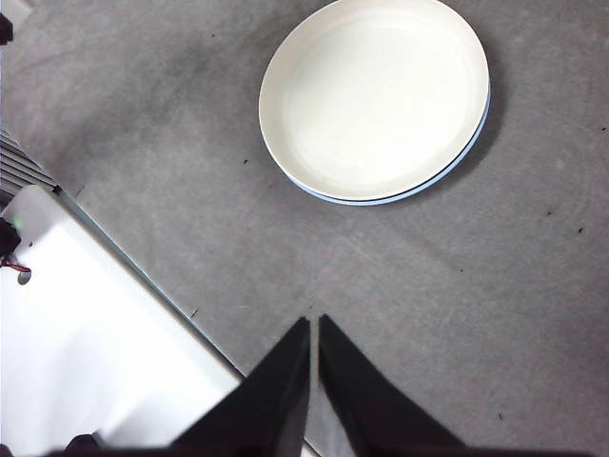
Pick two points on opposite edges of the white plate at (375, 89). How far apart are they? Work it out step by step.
Real span ≈ 20.7 cm
Opposite edges: (260, 100), (486, 100)
Span in pixels = 486 − 260 = 226 px
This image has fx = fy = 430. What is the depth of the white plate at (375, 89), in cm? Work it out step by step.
Depth = focal length × real span / span in pixels = 430 × 20.7 / 226 = 39.4 cm
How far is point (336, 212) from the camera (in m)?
0.39
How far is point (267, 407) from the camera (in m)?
0.08
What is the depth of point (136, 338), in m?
0.41
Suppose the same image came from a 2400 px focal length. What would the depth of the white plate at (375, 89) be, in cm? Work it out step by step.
Depth = focal length × real span / span in pixels = 2400 × 20.7 / 226 = 219.8 cm
